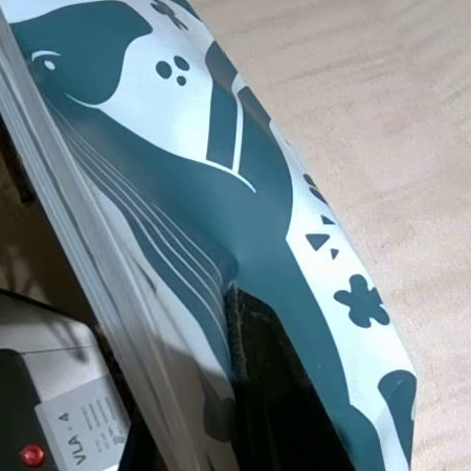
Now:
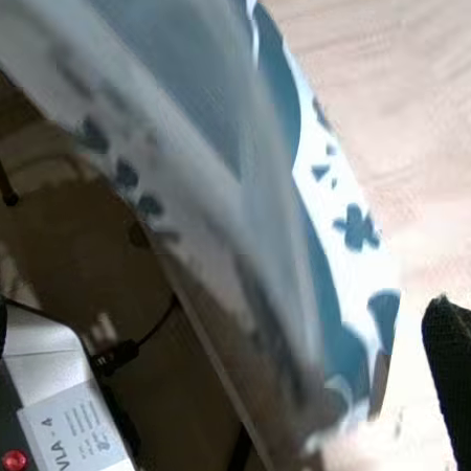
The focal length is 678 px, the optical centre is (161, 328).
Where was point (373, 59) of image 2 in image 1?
[377, 80]
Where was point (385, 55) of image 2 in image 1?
[389, 77]
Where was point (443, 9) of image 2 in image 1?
[444, 32]
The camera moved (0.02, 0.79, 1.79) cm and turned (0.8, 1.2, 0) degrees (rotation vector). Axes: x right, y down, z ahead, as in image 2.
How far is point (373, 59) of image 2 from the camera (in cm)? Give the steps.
Match in image 1: (377, 80)
Lens distortion: small
Without the rotation = (377, 80) rotated by (-0.8, -1.2, 0) degrees = (360, 92)
Shift in y = 92 - 59 = 33 px
Pixels from centre = 92 - 328 = -236 px
Depth = (focal length * move down - pixels from centre * move ahead) / shift = (678 * 0.79 - (-236) * 1.79) / 33 = (535.62 - (-422.44)) / 33 = 958.06 / 33 = 29.0 cm
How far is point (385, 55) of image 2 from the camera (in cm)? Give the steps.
Match in image 1: (389, 77)
Lens distortion: small
Without the rotation = (389, 77) rotated by (-0.8, -1.2, 0) degrees = (372, 89)
Shift in y = 89 - 55 = 34 px
Pixels from centre = 89 - 328 = -239 px
Depth = (focal length * move down - pixels from centre * move ahead) / shift = (678 * 0.79 - (-239) * 1.79) / 34 = (535.62 - (-427.81)) / 34 = 963.43 / 34 = 28.3 cm
